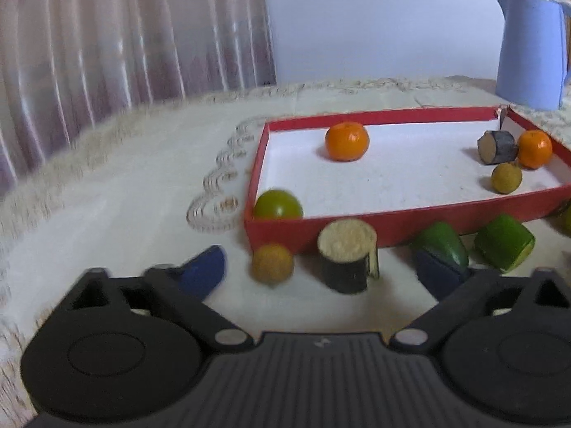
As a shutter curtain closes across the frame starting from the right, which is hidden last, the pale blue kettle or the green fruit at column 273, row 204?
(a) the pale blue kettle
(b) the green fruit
b

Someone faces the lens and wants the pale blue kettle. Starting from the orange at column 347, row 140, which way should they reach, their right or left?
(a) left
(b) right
a

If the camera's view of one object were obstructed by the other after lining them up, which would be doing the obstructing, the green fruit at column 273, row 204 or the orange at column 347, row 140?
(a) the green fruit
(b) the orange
a

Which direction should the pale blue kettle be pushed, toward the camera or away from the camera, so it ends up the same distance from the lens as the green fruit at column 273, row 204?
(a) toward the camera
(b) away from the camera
a

